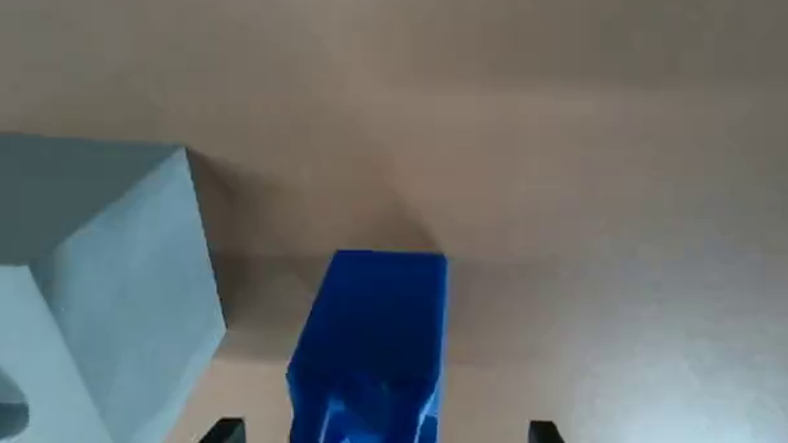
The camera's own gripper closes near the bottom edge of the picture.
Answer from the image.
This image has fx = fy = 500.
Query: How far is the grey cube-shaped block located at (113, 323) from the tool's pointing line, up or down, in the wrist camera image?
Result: Offset is 1.4 inches up.
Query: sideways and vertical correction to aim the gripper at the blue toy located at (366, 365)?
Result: Jog 0.2 inches to the left and 0.9 inches up.
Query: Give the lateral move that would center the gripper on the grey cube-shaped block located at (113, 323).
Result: That's 3.2 inches to the left.
